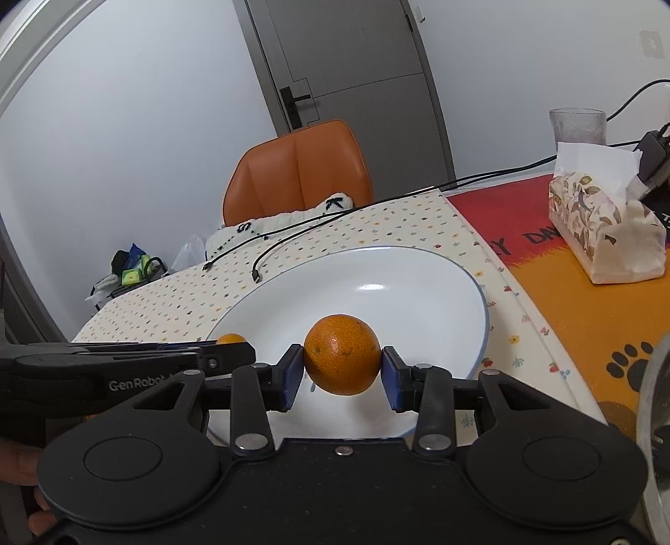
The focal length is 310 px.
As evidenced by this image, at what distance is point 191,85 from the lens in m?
1.35

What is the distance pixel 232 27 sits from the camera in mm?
1208

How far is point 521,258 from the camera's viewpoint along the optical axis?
272mm

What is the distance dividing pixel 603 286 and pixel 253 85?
173.0 centimetres

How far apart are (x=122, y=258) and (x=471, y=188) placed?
6.659ft

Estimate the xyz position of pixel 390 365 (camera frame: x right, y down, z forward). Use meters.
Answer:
(0.017, 0.033, 0.111)

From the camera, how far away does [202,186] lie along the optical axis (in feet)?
5.36

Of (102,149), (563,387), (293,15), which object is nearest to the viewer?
(563,387)

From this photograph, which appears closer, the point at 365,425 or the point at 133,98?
the point at 365,425

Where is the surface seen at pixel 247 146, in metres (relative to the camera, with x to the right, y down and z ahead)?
(-0.535, -0.716, 1.553)

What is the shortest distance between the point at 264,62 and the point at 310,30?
302 millimetres

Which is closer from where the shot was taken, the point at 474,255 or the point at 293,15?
the point at 474,255

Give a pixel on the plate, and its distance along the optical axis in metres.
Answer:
(419,286), 0.241 metres

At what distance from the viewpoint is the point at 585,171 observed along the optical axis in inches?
8.80

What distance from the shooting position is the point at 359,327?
0.431ft

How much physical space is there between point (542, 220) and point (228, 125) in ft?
5.39

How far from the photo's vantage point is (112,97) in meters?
1.28

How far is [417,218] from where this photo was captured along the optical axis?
420mm
